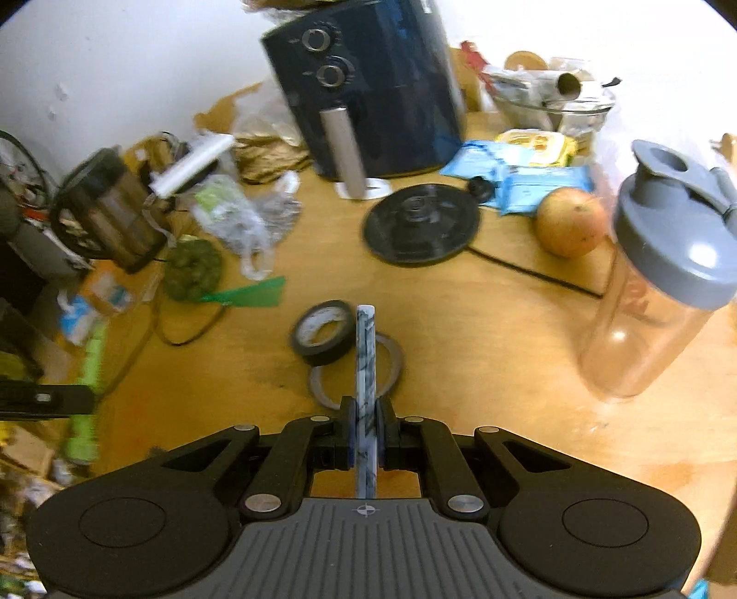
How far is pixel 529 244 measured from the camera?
353 millimetres

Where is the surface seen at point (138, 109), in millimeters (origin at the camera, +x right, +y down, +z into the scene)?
(-814, -768, 875)

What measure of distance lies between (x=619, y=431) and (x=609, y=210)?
0.221 metres

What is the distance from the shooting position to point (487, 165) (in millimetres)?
412

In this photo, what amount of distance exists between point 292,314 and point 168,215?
0.578 meters

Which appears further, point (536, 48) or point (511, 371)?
point (536, 48)

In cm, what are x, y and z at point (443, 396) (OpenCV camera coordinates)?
(6.8, 6.3, 29.0)

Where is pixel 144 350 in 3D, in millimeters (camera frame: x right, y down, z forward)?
(-341, 43, 460)

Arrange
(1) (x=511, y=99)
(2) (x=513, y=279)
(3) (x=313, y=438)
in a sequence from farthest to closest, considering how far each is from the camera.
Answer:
(1) (x=511, y=99)
(2) (x=513, y=279)
(3) (x=313, y=438)

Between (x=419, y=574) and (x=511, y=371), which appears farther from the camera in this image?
(x=511, y=371)

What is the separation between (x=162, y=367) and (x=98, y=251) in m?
0.386

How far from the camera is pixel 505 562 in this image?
0.040 m

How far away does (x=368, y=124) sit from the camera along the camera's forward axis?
418 mm

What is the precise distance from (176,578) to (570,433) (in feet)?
0.934

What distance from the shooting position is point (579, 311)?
29.0 centimetres

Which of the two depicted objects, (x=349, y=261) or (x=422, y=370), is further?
(x=349, y=261)

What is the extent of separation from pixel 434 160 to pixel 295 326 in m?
0.318

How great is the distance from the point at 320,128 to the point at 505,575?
0.530 meters

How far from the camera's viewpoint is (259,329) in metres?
0.403

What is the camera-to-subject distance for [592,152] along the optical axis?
1.100 feet

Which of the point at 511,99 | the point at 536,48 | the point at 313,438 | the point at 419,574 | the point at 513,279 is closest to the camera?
the point at 419,574

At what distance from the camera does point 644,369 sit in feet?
0.606

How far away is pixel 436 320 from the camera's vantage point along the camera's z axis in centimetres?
33.6
